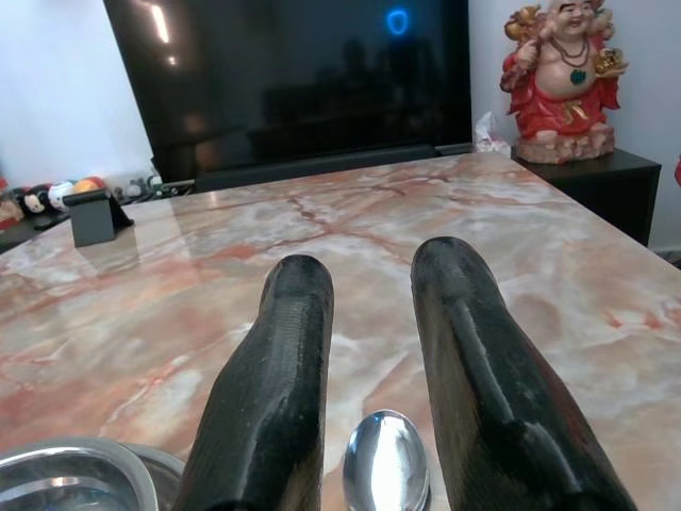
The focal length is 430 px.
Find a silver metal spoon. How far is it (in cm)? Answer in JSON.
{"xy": [385, 461], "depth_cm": 19.3}
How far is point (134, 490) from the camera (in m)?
0.167
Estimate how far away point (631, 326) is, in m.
0.279
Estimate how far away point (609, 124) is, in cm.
131.6
